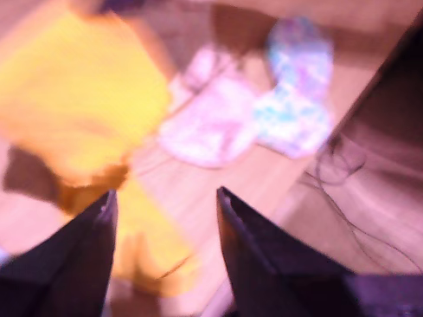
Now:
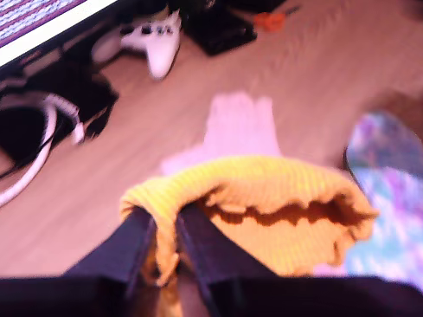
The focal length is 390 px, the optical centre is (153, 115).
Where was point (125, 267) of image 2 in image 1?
on the gripper
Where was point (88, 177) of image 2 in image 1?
[20, 17]
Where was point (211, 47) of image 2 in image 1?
out of view
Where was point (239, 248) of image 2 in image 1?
on the gripper
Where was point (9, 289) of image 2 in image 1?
on the gripper
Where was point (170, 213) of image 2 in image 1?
moved
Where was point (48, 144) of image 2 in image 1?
out of view
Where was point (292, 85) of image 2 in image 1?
out of view
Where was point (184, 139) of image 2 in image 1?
hidden
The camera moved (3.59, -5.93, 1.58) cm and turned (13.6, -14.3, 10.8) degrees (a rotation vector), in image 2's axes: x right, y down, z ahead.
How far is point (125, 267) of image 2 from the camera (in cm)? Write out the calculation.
Same point in image 1: it moves with the camera, so can't triangulate
Depth by eye: about 8.3 cm
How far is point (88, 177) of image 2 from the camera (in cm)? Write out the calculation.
Same point in image 1: (20, 17)
Lens distortion: small
Without the rotation = (20, 17) rotated by (-13.6, 14.3, -10.8) degrees = (118, 130)
Parallax in y = 130 - 177 = -47 px
Pixels from centre = 130 - 115 = 15 px
Depth = (focal length * move down - pixels from centre * move ahead) / parallax = (390 * (-5.93) - 15 * 1.58) / (-47) = (-2312.7 - 23.7) / (-47) = -2336.4 / (-47) = 49.7 cm
